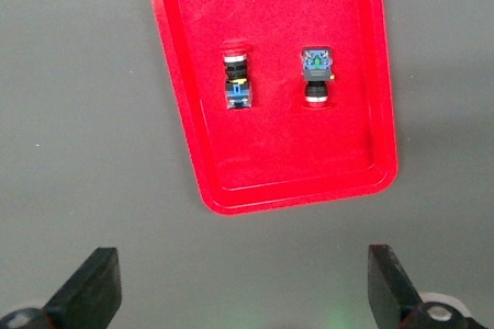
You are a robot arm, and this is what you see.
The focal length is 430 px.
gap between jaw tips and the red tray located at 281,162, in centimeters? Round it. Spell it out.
Forty-two centimetres.
